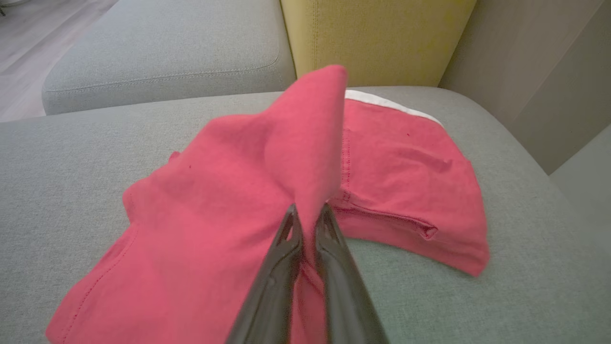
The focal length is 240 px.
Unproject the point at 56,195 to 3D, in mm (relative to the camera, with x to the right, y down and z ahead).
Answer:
(-263, 4, 236)

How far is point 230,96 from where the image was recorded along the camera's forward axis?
0.370 metres

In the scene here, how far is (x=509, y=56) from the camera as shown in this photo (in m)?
0.367

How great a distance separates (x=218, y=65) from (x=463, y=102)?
0.473 metres

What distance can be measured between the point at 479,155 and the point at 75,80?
0.746 meters

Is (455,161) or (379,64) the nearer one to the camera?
(455,161)

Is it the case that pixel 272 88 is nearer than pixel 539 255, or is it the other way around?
pixel 539 255

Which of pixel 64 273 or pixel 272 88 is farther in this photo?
pixel 272 88

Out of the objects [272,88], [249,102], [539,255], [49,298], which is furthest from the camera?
[272,88]

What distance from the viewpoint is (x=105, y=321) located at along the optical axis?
147 millimetres

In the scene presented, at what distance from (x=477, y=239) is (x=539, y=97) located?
32.7cm

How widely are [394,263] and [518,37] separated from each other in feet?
1.375

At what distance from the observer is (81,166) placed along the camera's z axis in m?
0.260

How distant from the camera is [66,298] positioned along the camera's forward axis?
16.8 cm

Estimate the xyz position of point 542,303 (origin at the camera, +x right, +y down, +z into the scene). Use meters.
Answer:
(0.198, 0.094, 0.187)

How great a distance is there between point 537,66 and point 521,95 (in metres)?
0.046

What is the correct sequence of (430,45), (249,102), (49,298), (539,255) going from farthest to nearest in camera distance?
(430,45)
(249,102)
(539,255)
(49,298)

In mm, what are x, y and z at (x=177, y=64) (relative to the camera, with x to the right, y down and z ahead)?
(-267, -263, 481)

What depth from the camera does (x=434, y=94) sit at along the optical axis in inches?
15.69

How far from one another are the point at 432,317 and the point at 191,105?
15.22 inches

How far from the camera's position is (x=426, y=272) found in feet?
0.652

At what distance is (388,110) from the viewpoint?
10.20 inches

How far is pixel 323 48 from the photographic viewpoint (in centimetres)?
42.6
